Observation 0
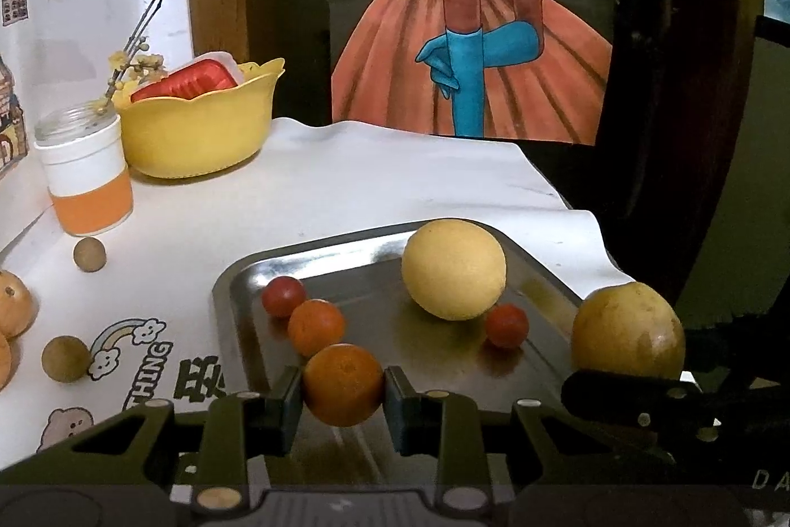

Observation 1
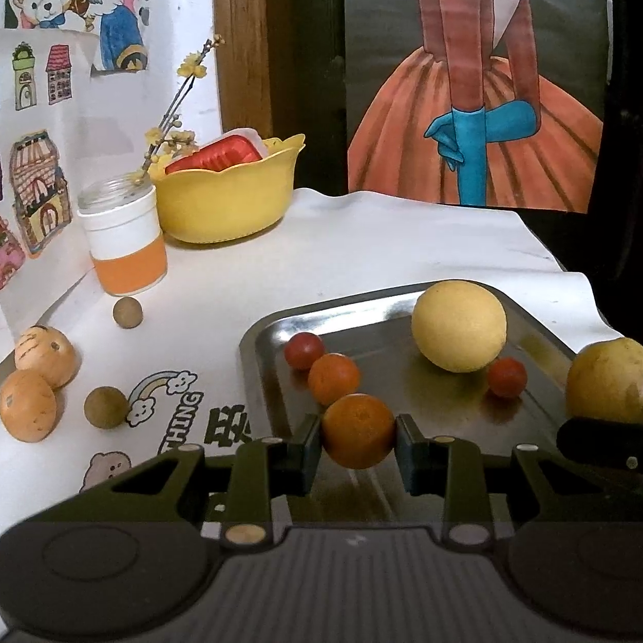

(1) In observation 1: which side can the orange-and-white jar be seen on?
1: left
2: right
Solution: 1
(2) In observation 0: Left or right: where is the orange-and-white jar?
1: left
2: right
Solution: 1
